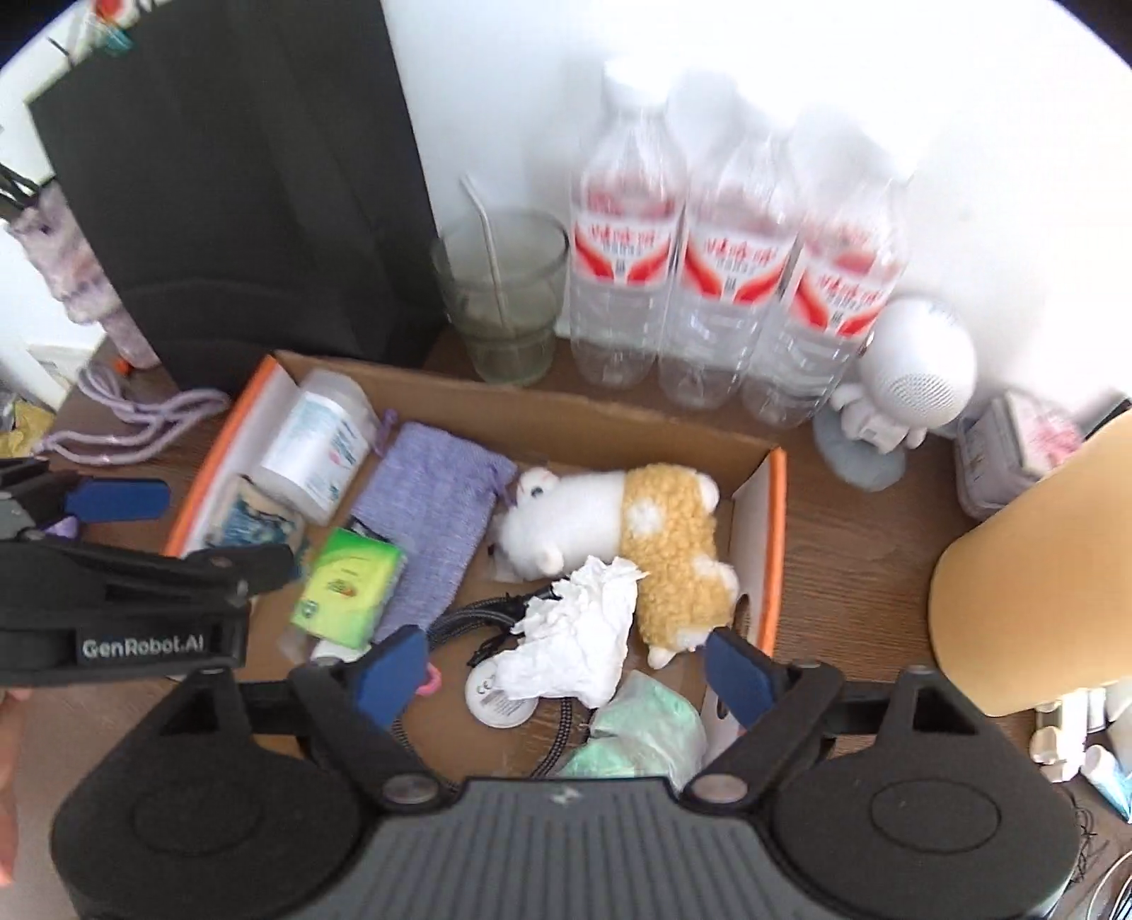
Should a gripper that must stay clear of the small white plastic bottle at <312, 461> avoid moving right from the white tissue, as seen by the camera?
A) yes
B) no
B)

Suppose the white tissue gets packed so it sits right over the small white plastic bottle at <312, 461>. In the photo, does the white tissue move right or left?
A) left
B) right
A)

